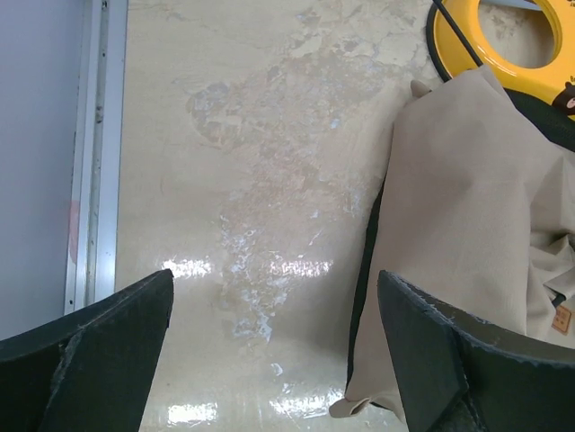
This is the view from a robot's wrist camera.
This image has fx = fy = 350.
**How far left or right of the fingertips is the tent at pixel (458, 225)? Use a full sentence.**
In the left-right direction, the tent at pixel (458, 225) is displaced from the claw by 149 mm to the right.

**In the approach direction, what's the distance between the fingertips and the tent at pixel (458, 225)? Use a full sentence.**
In the gripper's forward direction, the gap from the tips to the tent at pixel (458, 225) measures 111 mm.

